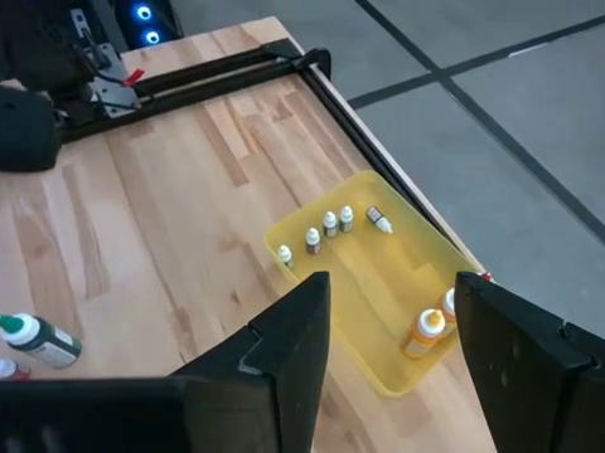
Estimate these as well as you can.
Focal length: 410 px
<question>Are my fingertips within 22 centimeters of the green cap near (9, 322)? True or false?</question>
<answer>False.</answer>
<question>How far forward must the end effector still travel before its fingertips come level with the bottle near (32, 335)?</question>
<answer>About 0.24 meters.</answer>
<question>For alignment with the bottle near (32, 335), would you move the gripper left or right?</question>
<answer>Left.</answer>
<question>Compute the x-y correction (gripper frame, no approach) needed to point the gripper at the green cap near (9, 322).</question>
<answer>0.34 meters to the left / 0.17 meters down.</answer>
